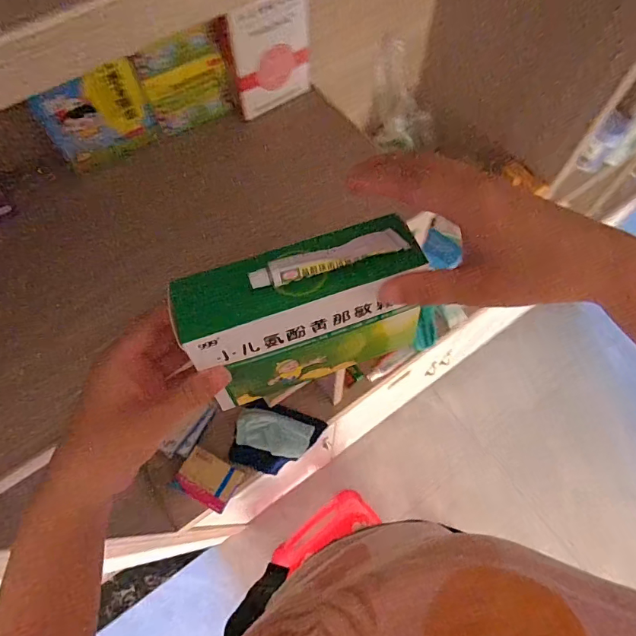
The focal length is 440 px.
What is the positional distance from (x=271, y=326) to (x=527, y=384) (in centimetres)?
179.8

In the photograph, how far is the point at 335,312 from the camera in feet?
0.908

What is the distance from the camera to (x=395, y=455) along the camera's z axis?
1.765 meters

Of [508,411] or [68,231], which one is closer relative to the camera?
[68,231]

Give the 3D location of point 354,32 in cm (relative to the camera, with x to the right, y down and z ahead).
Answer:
(5.5, -42.9, 65.6)

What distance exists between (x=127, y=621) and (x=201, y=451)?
3.761ft

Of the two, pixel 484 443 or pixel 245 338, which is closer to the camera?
pixel 245 338

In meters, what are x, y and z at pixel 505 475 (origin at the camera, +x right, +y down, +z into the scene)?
(0.742, 0.621, 1.729)

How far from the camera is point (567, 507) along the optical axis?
1739 millimetres

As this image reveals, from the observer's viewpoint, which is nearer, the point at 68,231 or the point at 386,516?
the point at 68,231

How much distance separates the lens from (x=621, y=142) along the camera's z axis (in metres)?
0.740

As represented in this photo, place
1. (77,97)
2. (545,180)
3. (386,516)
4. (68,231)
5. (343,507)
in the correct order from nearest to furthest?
(77,97) < (68,231) < (545,180) < (343,507) < (386,516)

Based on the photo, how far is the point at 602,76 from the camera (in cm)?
51.3

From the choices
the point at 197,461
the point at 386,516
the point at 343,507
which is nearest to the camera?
the point at 197,461

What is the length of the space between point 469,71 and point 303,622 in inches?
29.26

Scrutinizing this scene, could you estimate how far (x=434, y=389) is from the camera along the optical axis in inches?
71.74

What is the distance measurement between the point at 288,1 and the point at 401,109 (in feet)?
1.171

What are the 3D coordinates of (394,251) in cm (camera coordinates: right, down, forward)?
(4.6, -4.0, 26.2)

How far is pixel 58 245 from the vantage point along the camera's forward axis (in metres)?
0.470

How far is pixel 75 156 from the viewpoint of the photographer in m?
0.436

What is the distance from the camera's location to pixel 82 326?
20.04 inches

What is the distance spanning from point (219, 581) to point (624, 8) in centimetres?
191.1

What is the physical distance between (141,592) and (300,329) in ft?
5.813
